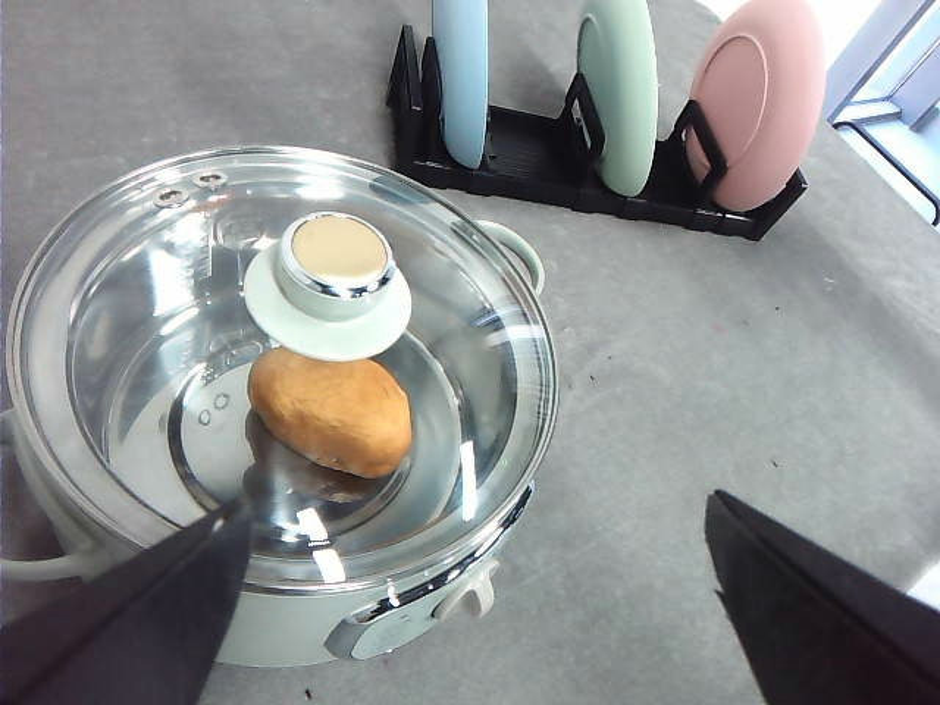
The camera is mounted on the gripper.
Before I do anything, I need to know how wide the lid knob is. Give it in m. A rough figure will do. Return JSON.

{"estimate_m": 0.06}

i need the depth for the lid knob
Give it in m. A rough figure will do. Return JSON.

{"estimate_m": 0.27}

